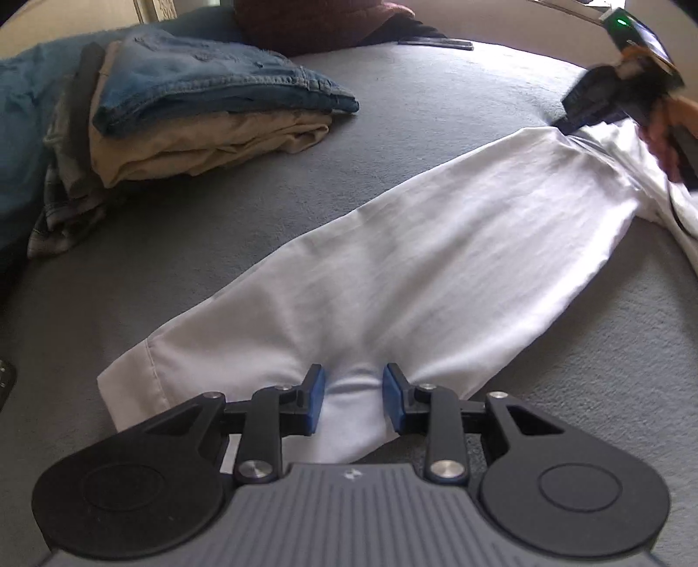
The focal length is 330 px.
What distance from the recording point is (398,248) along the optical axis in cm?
18.9

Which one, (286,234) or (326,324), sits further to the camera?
(286,234)

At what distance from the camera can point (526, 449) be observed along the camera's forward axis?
0.063 metres

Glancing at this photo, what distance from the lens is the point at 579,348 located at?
16.1cm

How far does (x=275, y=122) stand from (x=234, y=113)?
42 millimetres

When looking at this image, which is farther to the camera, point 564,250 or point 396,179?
point 396,179

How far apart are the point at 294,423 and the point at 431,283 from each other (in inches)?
4.41

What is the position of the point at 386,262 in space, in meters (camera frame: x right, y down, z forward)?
(0.019, -0.020, 0.185)

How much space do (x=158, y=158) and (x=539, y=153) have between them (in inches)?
12.51

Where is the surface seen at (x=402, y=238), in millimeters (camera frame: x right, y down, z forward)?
(29, -36, 192)

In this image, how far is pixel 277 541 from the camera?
0.140 ft

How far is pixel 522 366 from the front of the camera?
0.510 ft

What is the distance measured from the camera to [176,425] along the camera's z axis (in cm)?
7.7

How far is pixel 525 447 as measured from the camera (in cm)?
6.4

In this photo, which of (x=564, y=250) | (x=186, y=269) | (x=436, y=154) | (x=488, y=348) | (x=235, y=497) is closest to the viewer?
(x=235, y=497)

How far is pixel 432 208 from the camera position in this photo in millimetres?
202

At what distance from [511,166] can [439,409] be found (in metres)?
0.216

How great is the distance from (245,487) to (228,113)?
277mm

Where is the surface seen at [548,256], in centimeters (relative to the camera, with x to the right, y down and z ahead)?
(12.2, -2.6, 17.6)

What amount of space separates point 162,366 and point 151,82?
0.654 feet

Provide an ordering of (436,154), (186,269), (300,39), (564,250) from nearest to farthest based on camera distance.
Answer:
(564,250) → (186,269) → (436,154) → (300,39)

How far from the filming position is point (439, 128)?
0.287 m

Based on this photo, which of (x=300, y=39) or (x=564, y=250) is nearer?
(x=564, y=250)
